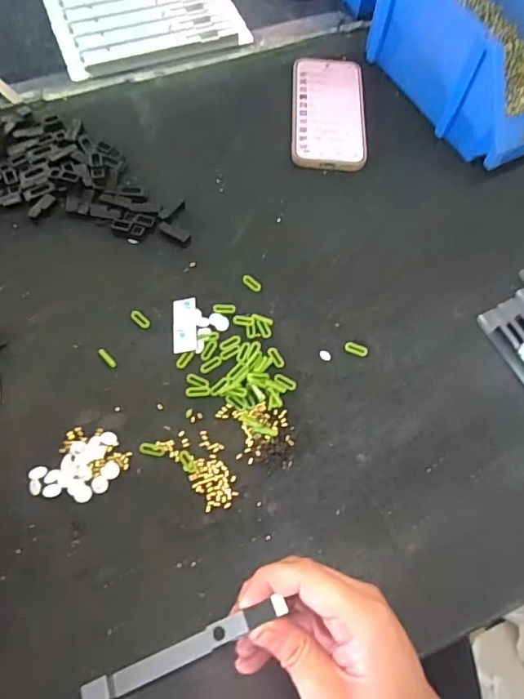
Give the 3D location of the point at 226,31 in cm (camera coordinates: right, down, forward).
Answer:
(-4.2, -37.6, 57.2)

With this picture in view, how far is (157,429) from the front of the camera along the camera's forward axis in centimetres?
37.9

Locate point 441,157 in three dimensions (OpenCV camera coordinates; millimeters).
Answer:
(192, -206, 517)

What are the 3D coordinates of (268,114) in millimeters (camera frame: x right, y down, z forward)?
(7, -262, 539)

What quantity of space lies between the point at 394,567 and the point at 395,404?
0.123m

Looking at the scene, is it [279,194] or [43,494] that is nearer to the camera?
[43,494]

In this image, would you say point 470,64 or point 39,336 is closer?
point 39,336

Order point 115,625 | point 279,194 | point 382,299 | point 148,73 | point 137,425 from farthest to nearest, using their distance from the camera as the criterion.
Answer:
1. point 148,73
2. point 279,194
3. point 382,299
4. point 137,425
5. point 115,625

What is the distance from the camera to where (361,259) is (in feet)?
1.489

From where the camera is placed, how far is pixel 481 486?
14.73 inches

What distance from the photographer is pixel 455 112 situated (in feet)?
1.623

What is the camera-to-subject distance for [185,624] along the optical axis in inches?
12.74

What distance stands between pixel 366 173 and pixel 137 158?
0.236 metres

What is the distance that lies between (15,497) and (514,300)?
44.8cm

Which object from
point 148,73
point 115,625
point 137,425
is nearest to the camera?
point 115,625

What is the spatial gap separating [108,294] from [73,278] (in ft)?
0.119

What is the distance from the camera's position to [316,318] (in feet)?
1.412

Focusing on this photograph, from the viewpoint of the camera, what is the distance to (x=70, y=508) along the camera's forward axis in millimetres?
351

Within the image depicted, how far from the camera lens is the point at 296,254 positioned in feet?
1.495

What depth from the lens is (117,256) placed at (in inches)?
17.45

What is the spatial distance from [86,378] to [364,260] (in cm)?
26.9
